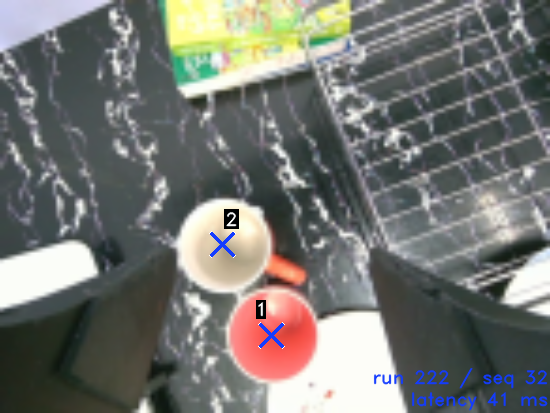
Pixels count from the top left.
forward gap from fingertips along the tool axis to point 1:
5 centimeters
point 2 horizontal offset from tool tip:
left by 6 centimeters
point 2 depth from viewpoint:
39 centimeters
